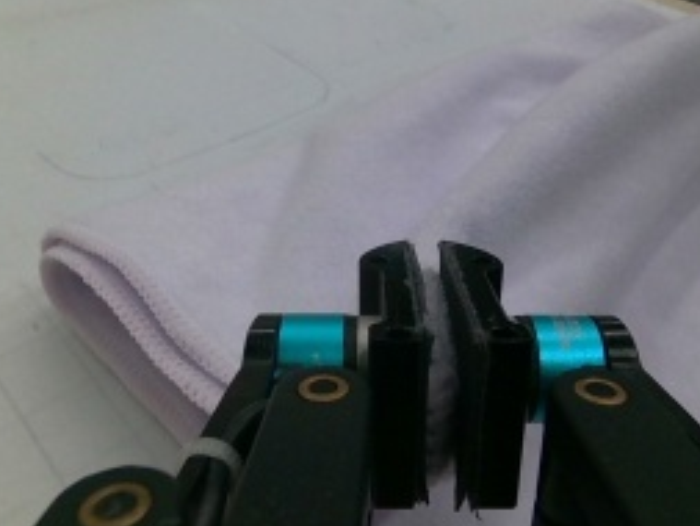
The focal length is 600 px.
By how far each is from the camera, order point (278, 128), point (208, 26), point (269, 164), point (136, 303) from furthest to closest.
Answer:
point (208, 26) > point (278, 128) > point (269, 164) > point (136, 303)

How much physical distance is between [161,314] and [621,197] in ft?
0.495

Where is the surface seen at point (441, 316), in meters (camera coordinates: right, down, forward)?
(0.015, 0.009, 0.100)

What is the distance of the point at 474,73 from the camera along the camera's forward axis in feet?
0.944

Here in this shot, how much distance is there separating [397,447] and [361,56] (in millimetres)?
306

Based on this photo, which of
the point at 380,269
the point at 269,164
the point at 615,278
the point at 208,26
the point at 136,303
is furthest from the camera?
the point at 208,26

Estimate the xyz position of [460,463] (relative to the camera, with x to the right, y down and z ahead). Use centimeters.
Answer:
(1.6, 2.9, 8.7)

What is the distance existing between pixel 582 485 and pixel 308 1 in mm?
400

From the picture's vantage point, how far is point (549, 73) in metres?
0.306

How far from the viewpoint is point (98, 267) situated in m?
0.170

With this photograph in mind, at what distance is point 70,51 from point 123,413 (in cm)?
23.3

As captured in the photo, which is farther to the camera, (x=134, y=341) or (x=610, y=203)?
(x=610, y=203)

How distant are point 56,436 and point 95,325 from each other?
0.031 metres

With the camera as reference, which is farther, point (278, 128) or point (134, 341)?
point (278, 128)

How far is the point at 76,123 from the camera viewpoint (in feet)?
0.887

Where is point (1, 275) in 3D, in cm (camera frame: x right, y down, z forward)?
(-11.4, 0.4, 19.9)

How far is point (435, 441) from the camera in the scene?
88 mm

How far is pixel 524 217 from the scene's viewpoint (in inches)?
6.83

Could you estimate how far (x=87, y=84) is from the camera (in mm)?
296

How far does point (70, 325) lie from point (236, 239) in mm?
57

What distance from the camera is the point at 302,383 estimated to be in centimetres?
7.3

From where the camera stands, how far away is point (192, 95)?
0.979 feet

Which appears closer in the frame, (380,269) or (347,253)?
(380,269)
